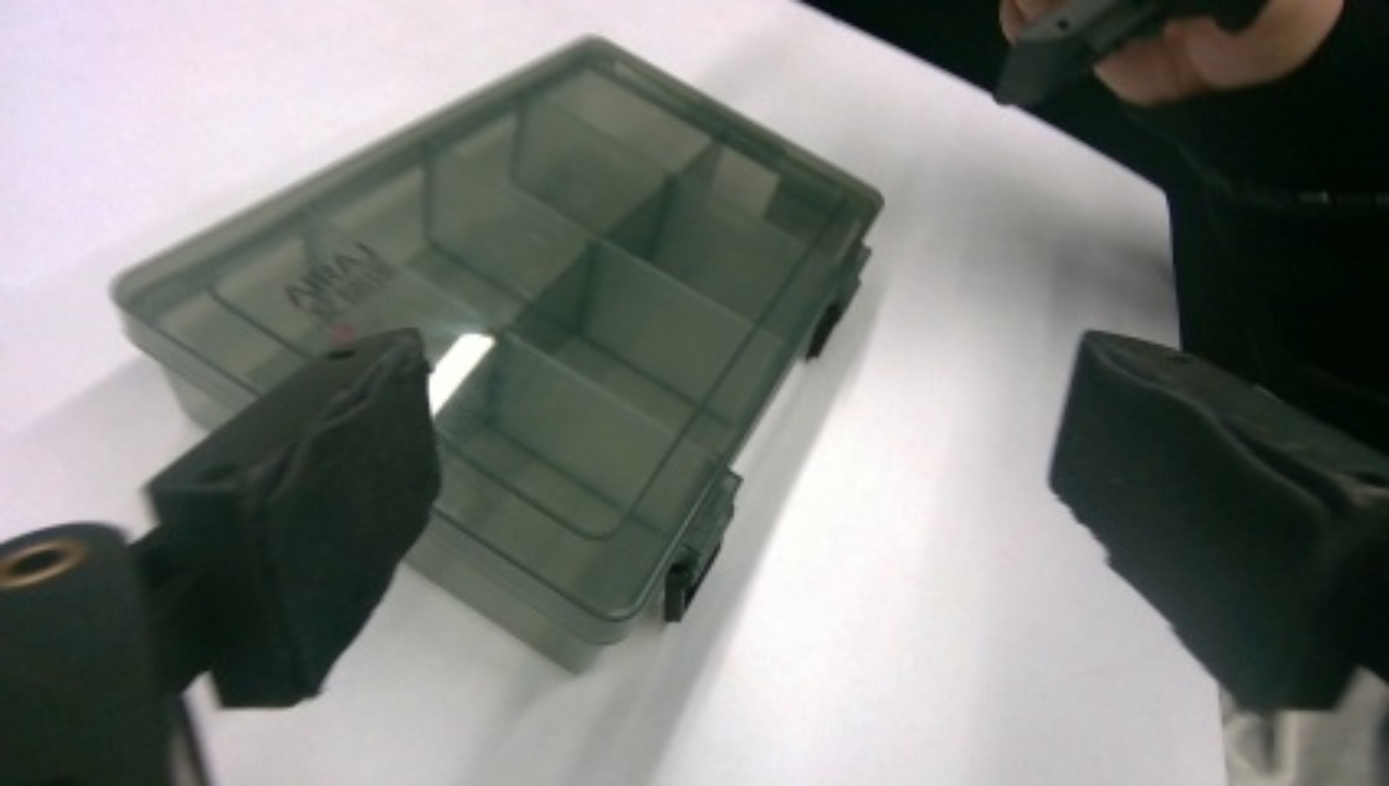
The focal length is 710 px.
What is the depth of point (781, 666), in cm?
19.0
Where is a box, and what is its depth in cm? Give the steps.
Location: (542, 296)
Edges: (286, 190), (746, 442)
Span in pixels = √((746 − 286)² + (442 − 190)²) = 525 px
Actual span ≈ 13.6 cm
Distance from the camera = focal length × actual span ÷ span in pixels = 710 × 13.6 ÷ 525 = 18.4 cm
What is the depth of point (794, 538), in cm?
21.6
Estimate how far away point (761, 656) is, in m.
0.190
